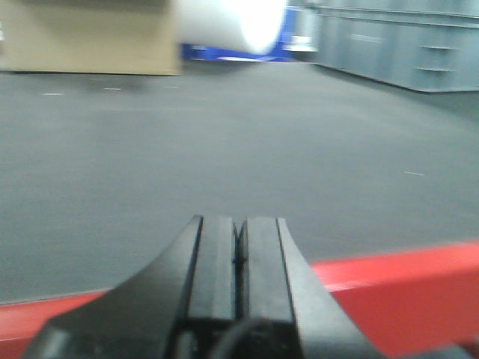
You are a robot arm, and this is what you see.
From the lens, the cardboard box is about forty inches away.
